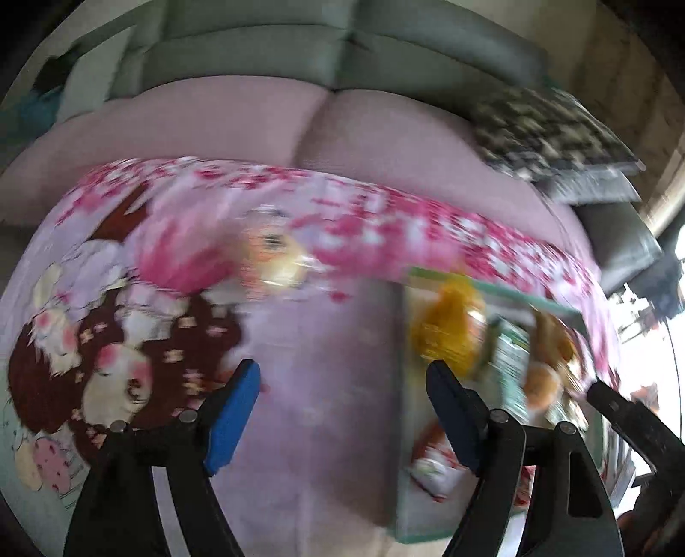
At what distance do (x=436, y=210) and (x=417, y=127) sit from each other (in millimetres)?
288

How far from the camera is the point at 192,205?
258mm

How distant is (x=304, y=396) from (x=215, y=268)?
0.470 feet

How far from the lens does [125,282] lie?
19.5cm

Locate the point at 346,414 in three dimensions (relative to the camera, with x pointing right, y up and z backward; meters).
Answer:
(0.004, -0.091, -0.187)

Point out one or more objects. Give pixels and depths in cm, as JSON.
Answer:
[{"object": "round snack", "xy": [278, 262], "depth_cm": 20.0}]

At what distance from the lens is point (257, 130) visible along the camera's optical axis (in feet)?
1.33

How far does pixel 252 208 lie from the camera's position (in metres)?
0.27

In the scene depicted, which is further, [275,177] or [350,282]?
[275,177]

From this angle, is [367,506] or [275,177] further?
[275,177]

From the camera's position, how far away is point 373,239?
27.9 centimetres

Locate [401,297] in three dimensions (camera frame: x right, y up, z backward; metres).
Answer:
(0.057, -0.003, -0.248)

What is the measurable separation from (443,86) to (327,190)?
711 mm

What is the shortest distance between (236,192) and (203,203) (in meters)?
0.04

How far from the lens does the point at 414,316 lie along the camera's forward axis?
235mm

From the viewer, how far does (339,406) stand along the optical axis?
0.620ft

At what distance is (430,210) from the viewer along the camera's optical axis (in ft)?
1.06

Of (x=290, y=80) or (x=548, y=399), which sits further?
(x=290, y=80)
